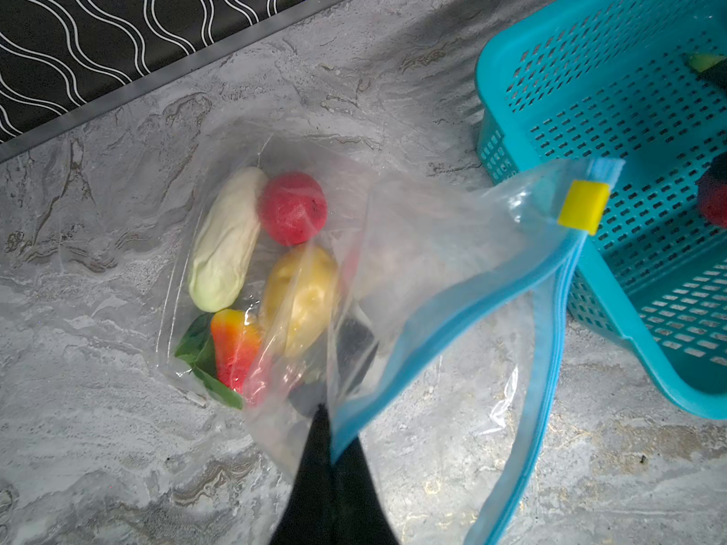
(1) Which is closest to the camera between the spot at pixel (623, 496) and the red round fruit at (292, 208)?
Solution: The red round fruit at (292, 208).
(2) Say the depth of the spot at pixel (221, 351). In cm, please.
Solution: 25.2 centimeters.
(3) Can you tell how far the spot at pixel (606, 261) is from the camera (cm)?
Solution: 31.1 centimeters.
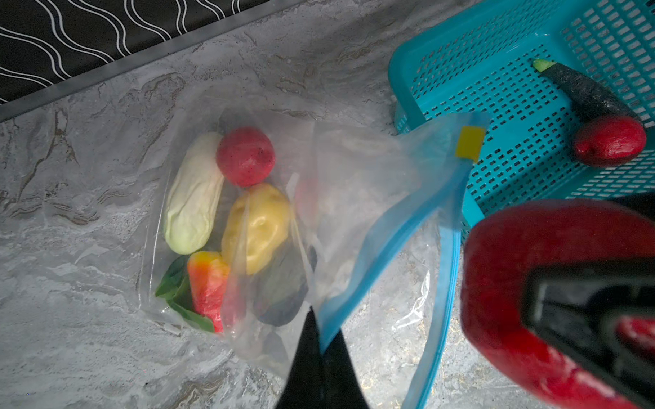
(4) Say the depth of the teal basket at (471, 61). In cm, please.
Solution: 30.8 centimeters.
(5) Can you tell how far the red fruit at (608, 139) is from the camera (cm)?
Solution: 29.2 centimeters.
